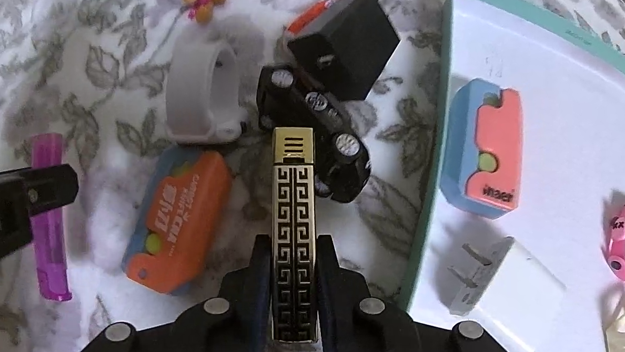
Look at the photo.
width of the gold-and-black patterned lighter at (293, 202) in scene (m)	0.014
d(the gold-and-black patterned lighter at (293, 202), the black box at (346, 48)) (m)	0.077
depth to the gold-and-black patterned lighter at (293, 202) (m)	0.113
